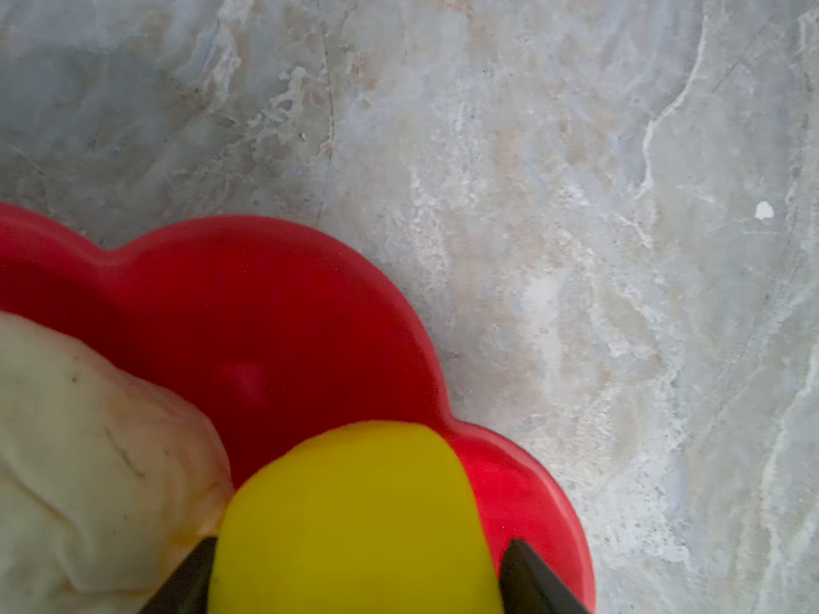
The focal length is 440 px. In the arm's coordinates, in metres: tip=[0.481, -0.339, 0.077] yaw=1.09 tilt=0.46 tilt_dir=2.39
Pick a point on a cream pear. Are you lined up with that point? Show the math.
Cream pear: at (33, 479)
Going straight down, the gripper lands at: (332, 453)
Offset right in the picture: about -0.062 m
Offset up in the picture: about 0.020 m (measured in the arm's xy plane; from this camera angle, the point appears below the landing spot)
Picture right, in the arm's axes = (cos(yaw), sin(yaw)) = (cos(1.09), sin(1.09)) = (0.462, 0.887)
Picture up, in the arm's axes = (-sin(yaw), cos(yaw)) = (-0.887, 0.462)
Move = offset right * picture right + offset up * picture up = -0.062 * (0.462, 0.887) + 0.020 * (-0.887, 0.462) = (-0.046, -0.046) m
Goal = tip + move = (0.481, -0.339) + (-0.046, -0.046) = (0.435, -0.385) m
Length of the move = sqrt((-0.046)^2 + (-0.046)^2) = 0.065 m
Lined up (within 0.02 m)? 0.065 >= 0.02, so no
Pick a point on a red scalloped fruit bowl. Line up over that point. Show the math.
Red scalloped fruit bowl: at (217, 308)
Going straight down, the gripper lands at: (332, 453)
Offset right in the picture: about -0.033 m
Offset up in the picture: about 0.050 m
Picture right, in the arm's axes = (cos(yaw), sin(yaw)) = (cos(1.09), sin(1.09)) = (0.462, 0.887)
Picture up, in the arm's axes = (-sin(yaw), cos(yaw)) = (-0.887, 0.462)
Move = offset right * picture right + offset up * picture up = -0.033 * (0.462, 0.887) + 0.050 * (-0.887, 0.462) = (-0.060, -0.006) m
Goal = tip + move = (0.481, -0.339) + (-0.060, -0.006) = (0.421, -0.345) m
Length of the move = sqrt((-0.060)^2 + (-0.006)^2) = 0.060 m
Lined up before moving (within 0.02 m)? 0.060 >= 0.02, so no
